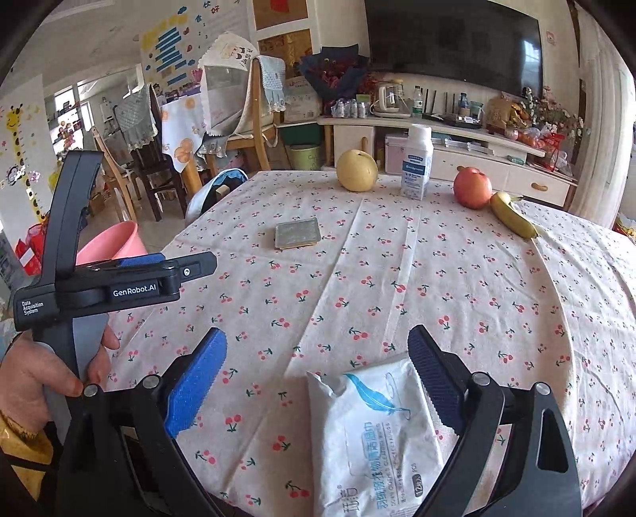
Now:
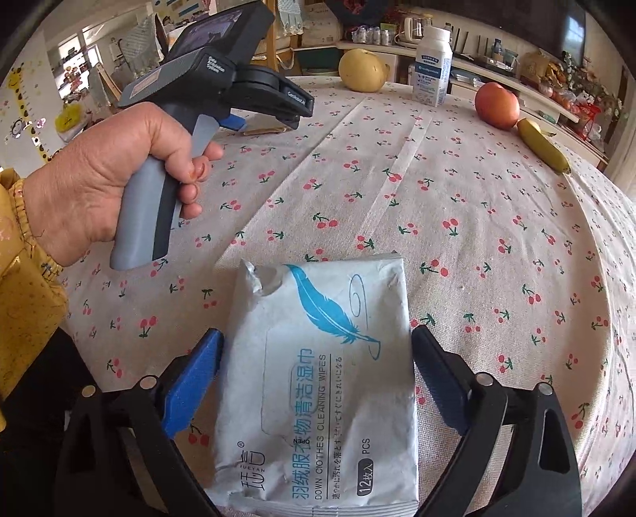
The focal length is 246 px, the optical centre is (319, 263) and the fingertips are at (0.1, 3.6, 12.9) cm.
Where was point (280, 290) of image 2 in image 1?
[346, 392]
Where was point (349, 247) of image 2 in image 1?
[379, 352]
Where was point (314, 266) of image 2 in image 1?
[362, 372]
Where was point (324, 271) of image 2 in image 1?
[369, 374]
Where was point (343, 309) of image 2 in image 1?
[384, 395]
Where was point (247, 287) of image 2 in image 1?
[323, 393]
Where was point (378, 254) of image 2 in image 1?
[399, 354]
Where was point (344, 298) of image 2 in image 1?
[384, 388]
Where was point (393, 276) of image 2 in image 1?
[410, 369]
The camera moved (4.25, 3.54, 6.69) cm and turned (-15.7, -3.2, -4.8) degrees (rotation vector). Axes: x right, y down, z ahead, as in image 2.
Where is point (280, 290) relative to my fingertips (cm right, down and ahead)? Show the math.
In image 1: (346, 392)
Lens distortion: significant, but it mostly cancels in the depth
With the camera's turn undone = (346, 392) rotated by (15.7, 3.2, 4.8) degrees = (350, 318)
Disparity in x = 350 - 280 = 70 px
Pixels from centre = 350 - 319 = 31 px
Depth = (focal length * move right - pixels from centre * move ahead) / disparity = (246 * 4.25 - 31 * 6.69) / 70 = (1045.5 - 207.39) / 70 = 838.11 / 70 = 12.0 cm
Right of the camera = (x - centre x) * depth / focal length = (280 - 319) * 12.0 / 246 = -1.9 cm
Down from the camera = (y - centre y) * depth / focal length = (290 - 263) * 12.0 / 246 = 1.3 cm
Offset = (right, down, depth) - fingertips = (-1.9, 1.3, 12.0) - (0.1, 3.6, 12.9) = (-2.0, -2.3, -0.9) cm
Between the fingers? no
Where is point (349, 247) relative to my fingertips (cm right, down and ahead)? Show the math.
In image 1: (379, 352)
Lens distortion: too large to triangulate
Depth by eye ~ 14.9 cm
Right of the camera = (x - centre x) * depth / focal length = (349 - 319) * 14.9 / 246 = 1.8 cm
Down from the camera = (y - centre y) * depth / focal length = (247 - 263) * 14.9 / 246 = -1.0 cm
Offset = (right, down, depth) - fingertips = (1.8, -1.0, 14.9) - (0.1, 3.6, 12.9) = (1.7, -4.6, 2.0) cm
Between the fingers? no
